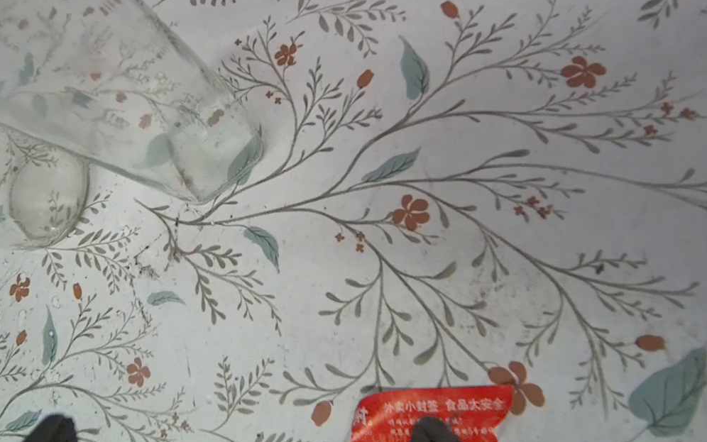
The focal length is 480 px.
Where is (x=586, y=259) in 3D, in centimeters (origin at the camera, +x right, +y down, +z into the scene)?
(8.9, 1.3, 22.1)

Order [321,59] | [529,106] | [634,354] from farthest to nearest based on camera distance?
[321,59] > [529,106] > [634,354]

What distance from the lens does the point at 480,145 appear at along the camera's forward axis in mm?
236

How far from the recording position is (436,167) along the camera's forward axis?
237 mm

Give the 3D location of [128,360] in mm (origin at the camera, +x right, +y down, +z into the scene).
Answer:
(-126, 73, 252)

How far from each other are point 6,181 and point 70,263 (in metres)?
0.084

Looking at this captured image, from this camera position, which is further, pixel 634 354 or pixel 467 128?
pixel 467 128

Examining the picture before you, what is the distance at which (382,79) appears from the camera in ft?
0.816

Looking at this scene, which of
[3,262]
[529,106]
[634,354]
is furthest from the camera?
[3,262]

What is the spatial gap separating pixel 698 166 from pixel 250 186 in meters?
0.188

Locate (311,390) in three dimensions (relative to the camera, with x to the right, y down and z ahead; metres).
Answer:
(-0.022, 0.073, 0.232)

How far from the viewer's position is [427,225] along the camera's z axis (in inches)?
9.22

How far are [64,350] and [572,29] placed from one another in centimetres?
30.9

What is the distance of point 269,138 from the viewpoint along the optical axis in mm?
257

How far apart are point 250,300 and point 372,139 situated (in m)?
0.098

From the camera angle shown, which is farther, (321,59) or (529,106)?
(321,59)

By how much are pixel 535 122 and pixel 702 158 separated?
5.8cm

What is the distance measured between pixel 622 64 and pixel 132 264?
25.7 centimetres

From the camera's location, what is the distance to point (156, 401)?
0.245 metres

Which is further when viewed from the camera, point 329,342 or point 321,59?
point 321,59

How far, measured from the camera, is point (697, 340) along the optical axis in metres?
0.211

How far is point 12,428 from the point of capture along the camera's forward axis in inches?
10.21

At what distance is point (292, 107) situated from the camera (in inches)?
10.12
